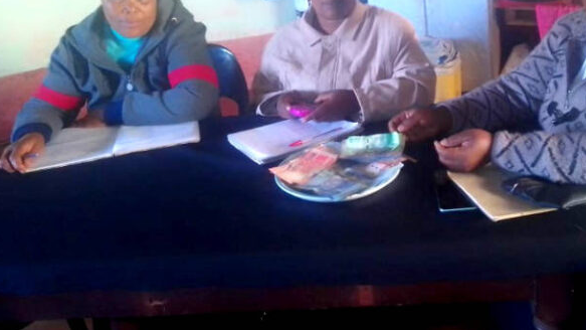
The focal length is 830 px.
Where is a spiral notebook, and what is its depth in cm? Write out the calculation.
Pixel: (111, 143)
Opposite edges: (30, 165), (197, 129)
Span in the image = √((197 - 30)² + (165 - 129)²) = 171 px
True span ≈ 40.4 cm
Depth = focal length · true span / span in the image = 830 · 40.4 / 171 = 196.1 cm
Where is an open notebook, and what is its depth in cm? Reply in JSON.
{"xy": [507, 201], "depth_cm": 157.9}
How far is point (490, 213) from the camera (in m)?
1.54
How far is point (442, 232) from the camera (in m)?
1.52
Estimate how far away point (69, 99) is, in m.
2.12
